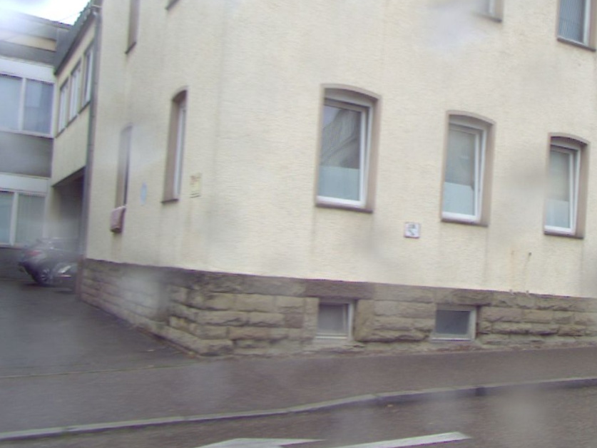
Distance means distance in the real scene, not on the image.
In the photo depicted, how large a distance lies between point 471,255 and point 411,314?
4.56 ft

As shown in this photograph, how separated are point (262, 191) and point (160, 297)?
241cm

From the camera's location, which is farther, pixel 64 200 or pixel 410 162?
pixel 64 200

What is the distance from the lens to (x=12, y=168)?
2487 cm

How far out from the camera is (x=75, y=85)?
2027 centimetres

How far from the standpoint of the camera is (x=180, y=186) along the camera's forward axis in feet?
32.8

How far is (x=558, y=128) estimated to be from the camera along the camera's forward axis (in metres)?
11.5

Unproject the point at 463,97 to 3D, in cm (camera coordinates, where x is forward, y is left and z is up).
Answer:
(1065, -252, 185)

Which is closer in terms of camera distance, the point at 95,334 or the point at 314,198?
the point at 314,198

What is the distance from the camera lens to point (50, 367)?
25.9 feet

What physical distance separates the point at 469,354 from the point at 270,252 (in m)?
3.35

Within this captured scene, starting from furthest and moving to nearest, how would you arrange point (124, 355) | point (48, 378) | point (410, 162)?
point (410, 162)
point (124, 355)
point (48, 378)

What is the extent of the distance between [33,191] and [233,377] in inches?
726

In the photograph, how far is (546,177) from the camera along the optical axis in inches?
468

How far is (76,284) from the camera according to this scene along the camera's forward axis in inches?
682

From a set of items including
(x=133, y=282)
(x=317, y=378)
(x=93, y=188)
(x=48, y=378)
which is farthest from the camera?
(x=93, y=188)

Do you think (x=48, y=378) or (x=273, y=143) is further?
(x=273, y=143)

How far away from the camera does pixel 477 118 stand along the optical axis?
1091 cm

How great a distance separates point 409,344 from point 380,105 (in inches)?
131

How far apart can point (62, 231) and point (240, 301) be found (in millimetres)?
15301

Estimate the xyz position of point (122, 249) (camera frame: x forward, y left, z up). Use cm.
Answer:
(1304, 318, -46)

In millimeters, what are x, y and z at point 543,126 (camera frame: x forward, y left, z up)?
(11334, -4013, 1533)

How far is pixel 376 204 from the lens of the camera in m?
9.95
